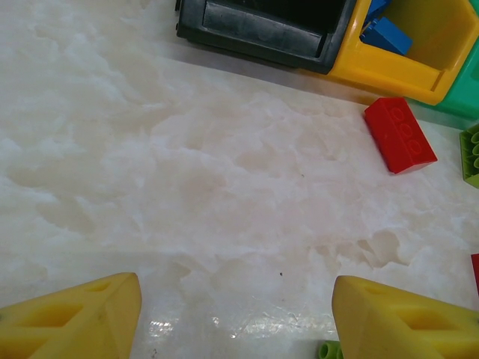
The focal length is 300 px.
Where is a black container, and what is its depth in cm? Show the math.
Location: (290, 33)
Endpoints: (180, 37), (343, 37)
Apparent size = 343 - 180 = 163 px
True size ~ 12.0 cm
Distance from the camera = focal length * true size / apparent size = 300 * 12.0 / 163 = 22.1 cm
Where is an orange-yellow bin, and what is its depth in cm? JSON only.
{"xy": [441, 26], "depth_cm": 26.6}
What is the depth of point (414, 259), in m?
0.22
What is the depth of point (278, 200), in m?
0.20
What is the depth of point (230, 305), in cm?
16.2
